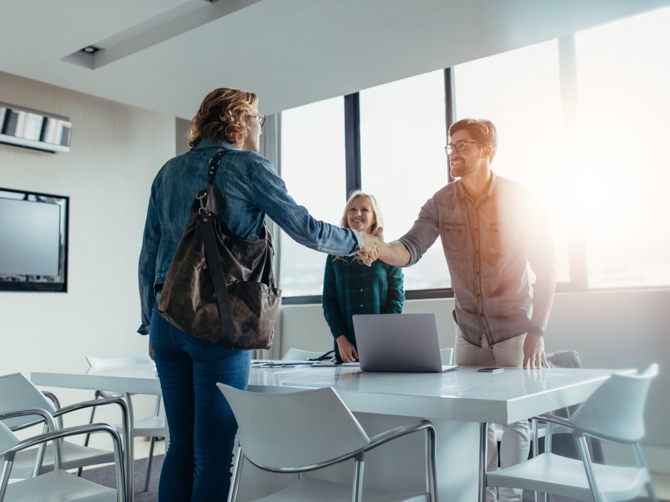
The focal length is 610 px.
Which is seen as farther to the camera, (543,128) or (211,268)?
(543,128)

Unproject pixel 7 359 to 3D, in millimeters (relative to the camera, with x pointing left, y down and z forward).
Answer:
(2328, 774, 4388)

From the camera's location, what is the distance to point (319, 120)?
5.65 meters

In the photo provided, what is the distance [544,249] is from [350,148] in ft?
10.2

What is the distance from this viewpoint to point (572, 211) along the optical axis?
4002 millimetres

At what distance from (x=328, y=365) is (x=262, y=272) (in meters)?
0.94

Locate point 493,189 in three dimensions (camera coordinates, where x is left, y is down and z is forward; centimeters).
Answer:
(-67, -26, 257)

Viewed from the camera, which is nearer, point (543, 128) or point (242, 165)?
point (242, 165)

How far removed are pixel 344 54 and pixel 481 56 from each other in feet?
2.99

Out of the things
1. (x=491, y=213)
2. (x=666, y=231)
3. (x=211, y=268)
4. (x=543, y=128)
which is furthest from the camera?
(x=543, y=128)

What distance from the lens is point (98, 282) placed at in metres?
5.02

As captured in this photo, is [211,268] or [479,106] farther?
[479,106]

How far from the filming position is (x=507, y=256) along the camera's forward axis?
2.48 metres

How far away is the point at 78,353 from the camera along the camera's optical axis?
483cm

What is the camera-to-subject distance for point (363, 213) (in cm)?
338

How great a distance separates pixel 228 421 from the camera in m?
1.65

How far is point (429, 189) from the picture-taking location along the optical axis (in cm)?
486

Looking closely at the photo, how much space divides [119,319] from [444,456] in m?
3.96

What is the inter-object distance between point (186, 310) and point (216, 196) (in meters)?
0.32

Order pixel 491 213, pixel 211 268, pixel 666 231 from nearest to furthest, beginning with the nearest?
pixel 211 268 < pixel 491 213 < pixel 666 231

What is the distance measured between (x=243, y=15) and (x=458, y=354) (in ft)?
7.29

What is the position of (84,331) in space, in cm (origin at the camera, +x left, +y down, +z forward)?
(199, 64, 490)

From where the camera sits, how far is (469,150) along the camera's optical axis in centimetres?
256
